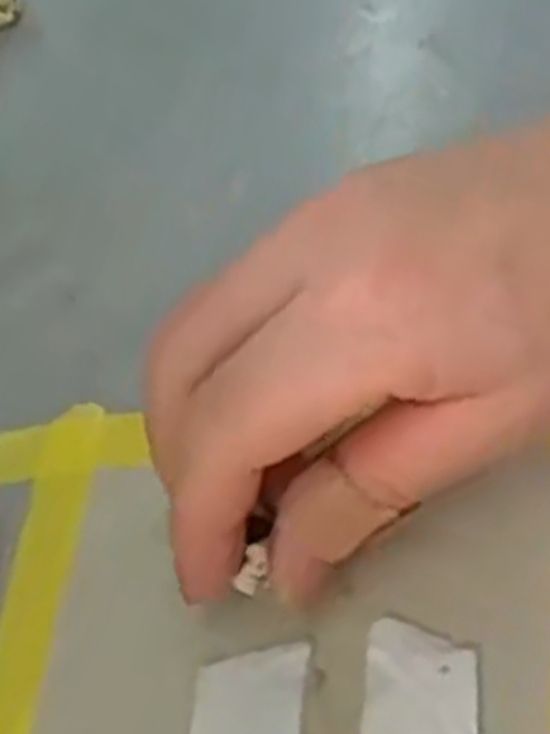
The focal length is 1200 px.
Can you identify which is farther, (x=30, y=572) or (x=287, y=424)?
(x=30, y=572)

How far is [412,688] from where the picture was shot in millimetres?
248

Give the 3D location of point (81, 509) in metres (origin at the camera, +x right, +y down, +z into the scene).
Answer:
(-0.045, 0.033, 0.288)

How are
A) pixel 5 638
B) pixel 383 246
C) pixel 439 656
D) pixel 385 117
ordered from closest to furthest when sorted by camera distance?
pixel 383 246 → pixel 439 656 → pixel 5 638 → pixel 385 117

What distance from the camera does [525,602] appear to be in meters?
0.254

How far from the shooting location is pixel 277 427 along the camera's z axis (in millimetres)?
228

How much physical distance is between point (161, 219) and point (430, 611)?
13.8 cm

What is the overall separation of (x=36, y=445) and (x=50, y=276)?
0.175ft

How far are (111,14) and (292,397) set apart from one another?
8.42 inches

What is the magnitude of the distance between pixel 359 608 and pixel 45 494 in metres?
0.083

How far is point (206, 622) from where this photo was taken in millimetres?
267

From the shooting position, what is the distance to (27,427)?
0.309 m

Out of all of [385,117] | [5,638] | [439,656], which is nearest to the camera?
[439,656]

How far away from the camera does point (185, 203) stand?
338 mm

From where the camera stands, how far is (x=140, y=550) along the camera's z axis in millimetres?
279

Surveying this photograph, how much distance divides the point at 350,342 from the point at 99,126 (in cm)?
17.4

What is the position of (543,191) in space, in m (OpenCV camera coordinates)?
(0.050, -0.033, 0.220)

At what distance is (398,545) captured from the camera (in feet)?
0.878

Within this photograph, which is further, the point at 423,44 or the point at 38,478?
the point at 423,44

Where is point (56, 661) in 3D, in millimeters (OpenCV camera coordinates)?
(-47, 64, 270)

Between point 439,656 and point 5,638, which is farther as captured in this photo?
point 5,638

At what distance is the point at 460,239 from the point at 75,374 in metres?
0.134

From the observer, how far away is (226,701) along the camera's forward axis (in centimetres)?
25.5
